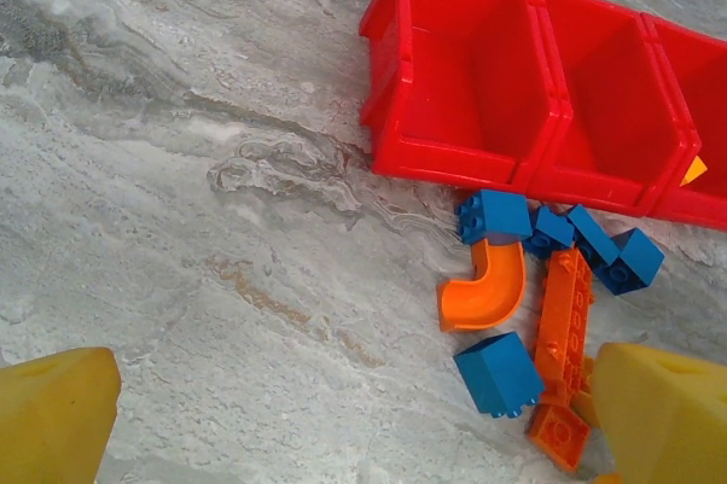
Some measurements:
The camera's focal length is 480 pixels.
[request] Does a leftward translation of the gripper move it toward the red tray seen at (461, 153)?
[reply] no
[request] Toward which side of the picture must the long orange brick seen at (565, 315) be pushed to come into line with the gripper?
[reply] left
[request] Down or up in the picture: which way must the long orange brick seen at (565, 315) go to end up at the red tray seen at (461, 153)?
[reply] up
